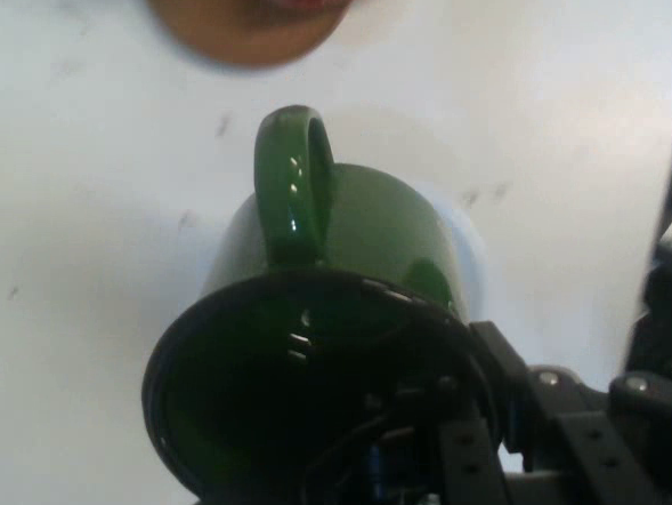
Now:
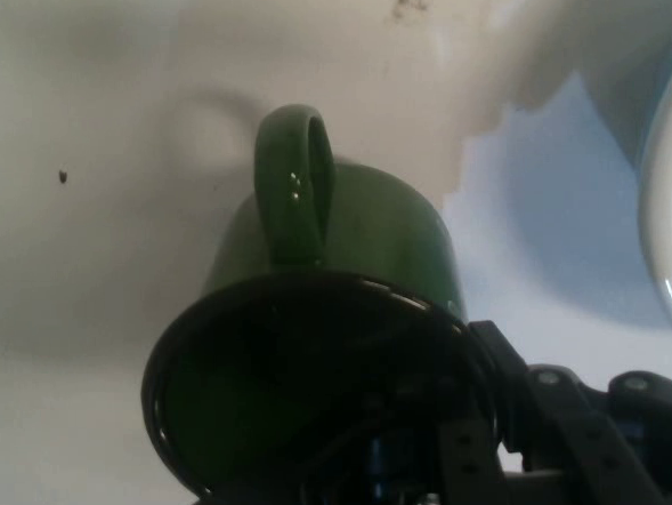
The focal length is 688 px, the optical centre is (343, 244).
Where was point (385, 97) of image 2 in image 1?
[182, 249]
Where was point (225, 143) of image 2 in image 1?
[104, 267]
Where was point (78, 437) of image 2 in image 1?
[4, 434]
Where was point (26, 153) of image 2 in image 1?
[7, 267]
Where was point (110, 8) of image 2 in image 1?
[58, 203]
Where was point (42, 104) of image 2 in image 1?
[19, 244]
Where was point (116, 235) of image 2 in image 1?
[44, 312]
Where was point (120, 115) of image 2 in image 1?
[55, 251]
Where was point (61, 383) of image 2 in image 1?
[0, 398]
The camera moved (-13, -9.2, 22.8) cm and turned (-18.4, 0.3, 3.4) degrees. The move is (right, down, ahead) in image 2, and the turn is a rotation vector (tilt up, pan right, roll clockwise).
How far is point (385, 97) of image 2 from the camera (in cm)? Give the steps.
Match in image 1: (182, 249)
Lens distortion: small
Corrected for the turn = (182, 249) rotated by (18.4, -0.3, -3.4) degrees = (164, 31)
Shift in x = 164 − 385 = -221 px
Pixels from centre = 164 − 343 = -179 px
Depth = (focal length × move right − pixels from centre × move ahead) ÷ shift = (688 × (-13) − (-179) × 22.8) ÷ (-221) = (-8944 − (-4081.2)) ÷ (-221) = -4862.8 ÷ (-221) = 22.0 cm
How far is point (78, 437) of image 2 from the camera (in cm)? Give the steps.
Match in image 1: (4, 434)
Lens distortion: small
Corrected for the turn = (4, 434) rotated by (18.4, -0.3, -3.4) degrees = (18, 228)
Shift in y = 228 − 437 = -209 px
Pixels from centre = 228 − 244 = -16 px
Depth = (focal length × move down − pixels from centre × move ahead) ÷ shift = (688 × (-9.2) − (-16) × 22.8) ÷ (-209) = (-6329.6 − (-364.8)) ÷ (-209) = -5964.8 ÷ (-209) = 28.5 cm
